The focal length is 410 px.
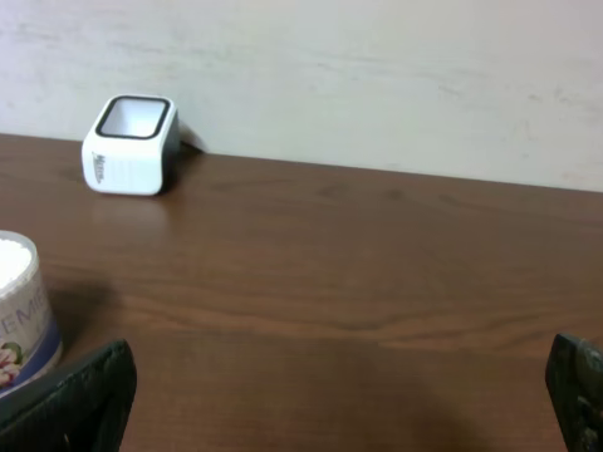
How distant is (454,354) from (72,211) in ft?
1.36

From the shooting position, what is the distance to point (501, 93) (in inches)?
21.48

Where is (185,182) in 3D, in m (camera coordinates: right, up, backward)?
(-0.148, 0.056, -0.537)

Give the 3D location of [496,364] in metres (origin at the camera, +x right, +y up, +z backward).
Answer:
(0.152, -0.108, -0.306)

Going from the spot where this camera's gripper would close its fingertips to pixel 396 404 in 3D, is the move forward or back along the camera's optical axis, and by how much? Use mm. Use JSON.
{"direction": "forward", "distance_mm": 178}

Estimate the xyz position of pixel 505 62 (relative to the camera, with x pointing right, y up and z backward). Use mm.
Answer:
(276, 221, -526)

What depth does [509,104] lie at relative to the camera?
552 millimetres

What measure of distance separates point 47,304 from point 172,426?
115 millimetres

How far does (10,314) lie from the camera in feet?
0.80

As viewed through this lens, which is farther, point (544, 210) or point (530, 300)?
point (544, 210)

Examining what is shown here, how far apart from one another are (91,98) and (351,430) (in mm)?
560

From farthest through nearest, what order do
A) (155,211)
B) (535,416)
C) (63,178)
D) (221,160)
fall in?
(221,160), (63,178), (155,211), (535,416)

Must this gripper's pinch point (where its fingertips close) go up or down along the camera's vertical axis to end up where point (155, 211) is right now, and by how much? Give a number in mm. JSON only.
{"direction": "up", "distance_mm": 51}

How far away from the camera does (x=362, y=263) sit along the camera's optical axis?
410 millimetres

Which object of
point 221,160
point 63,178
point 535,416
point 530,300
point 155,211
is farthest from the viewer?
point 221,160

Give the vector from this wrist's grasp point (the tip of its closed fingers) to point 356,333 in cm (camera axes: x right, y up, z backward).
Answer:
(3.7, -5.3, -23.4)

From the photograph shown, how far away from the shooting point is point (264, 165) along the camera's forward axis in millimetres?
600

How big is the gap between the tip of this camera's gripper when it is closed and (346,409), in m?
0.20

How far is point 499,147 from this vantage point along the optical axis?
58.5cm

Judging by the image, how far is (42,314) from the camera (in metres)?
0.27

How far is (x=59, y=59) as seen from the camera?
0.57 meters

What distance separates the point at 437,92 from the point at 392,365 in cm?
40.4

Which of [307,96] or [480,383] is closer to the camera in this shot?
[480,383]

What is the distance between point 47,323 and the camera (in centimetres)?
27.6

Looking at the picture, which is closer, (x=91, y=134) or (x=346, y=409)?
(x=346, y=409)

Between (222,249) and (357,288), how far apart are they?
0.14 metres

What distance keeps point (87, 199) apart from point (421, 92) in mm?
446
